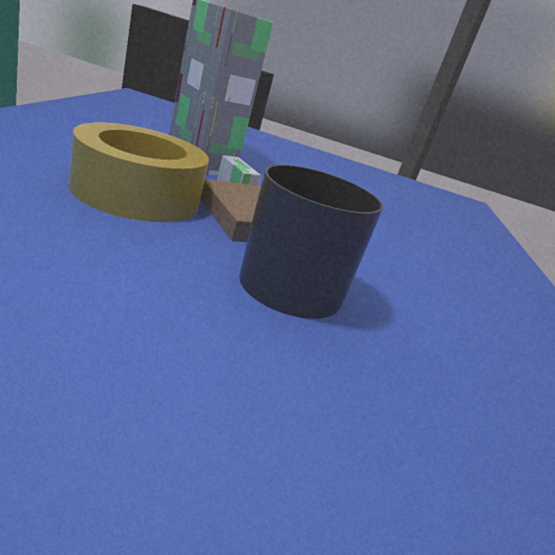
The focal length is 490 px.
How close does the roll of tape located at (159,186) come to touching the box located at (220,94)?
Approximately 2.3 inches

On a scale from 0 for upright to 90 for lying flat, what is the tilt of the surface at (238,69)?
Approximately 0°

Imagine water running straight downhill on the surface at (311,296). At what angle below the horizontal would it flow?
Approximately 88°

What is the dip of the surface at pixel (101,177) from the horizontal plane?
Approximately 90°

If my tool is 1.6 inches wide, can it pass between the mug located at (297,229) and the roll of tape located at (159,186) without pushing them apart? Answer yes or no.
Yes

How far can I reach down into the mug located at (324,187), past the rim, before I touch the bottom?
Approximately 3.1 inches

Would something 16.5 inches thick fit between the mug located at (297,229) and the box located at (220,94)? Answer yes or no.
No

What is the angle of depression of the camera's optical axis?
Approximately 26°

